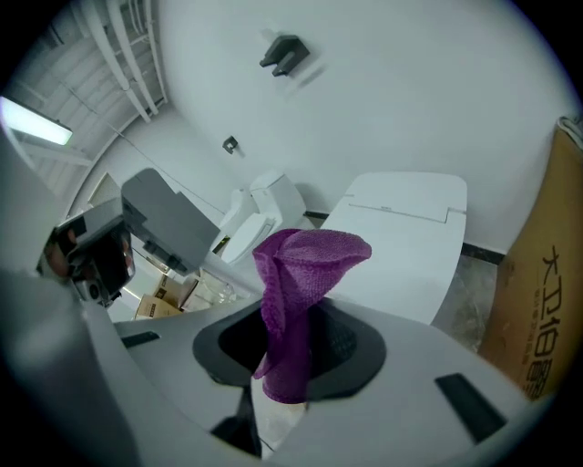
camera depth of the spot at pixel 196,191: 1.970m
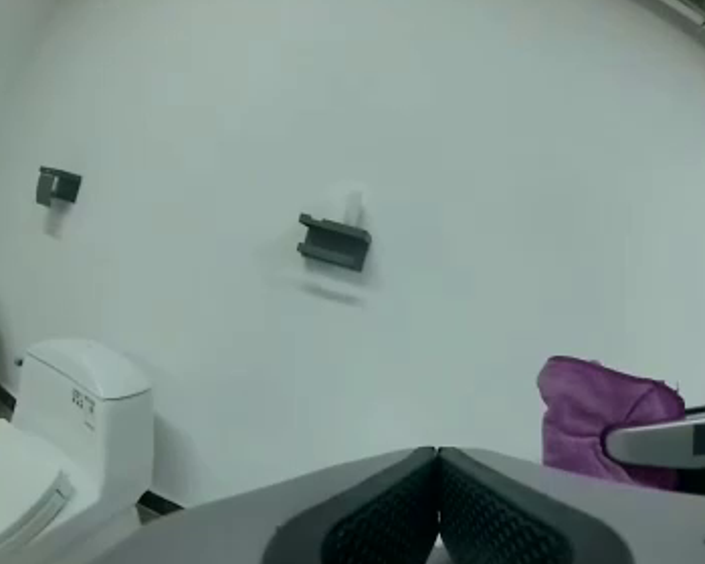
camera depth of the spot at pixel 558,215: 0.705m
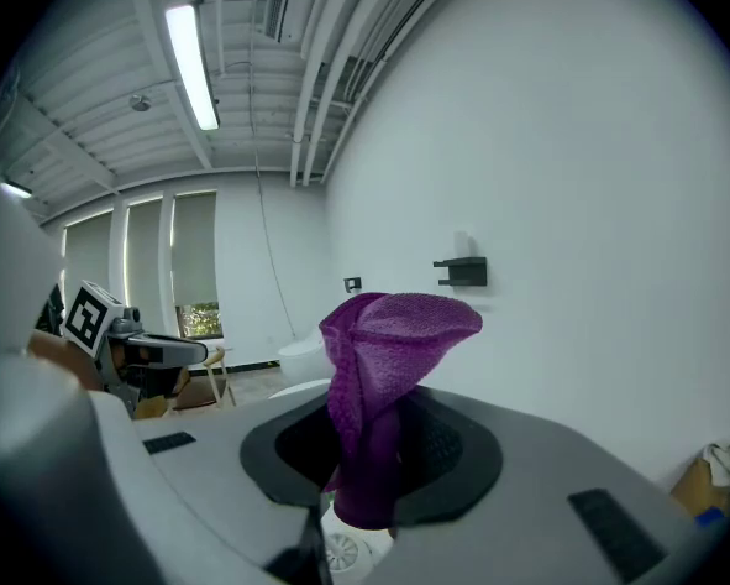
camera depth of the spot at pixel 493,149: 0.425m
